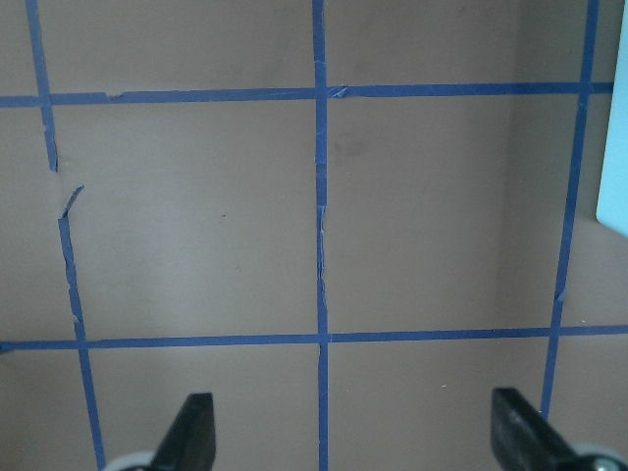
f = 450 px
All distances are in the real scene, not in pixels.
spatial distance the spot at pixel 95,228 to the spot at pixel 502,126 - 0.393 meters
distance from camera to the spot at pixel 59,268 - 0.442 meters
the spot at pixel 327,32/the spot at pixel 388,303 farther from lens - The spot at pixel 388,303
the spot at pixel 496,300 camera distance - 0.458 meters
depth of the spot at pixel 562,420 - 0.495 meters
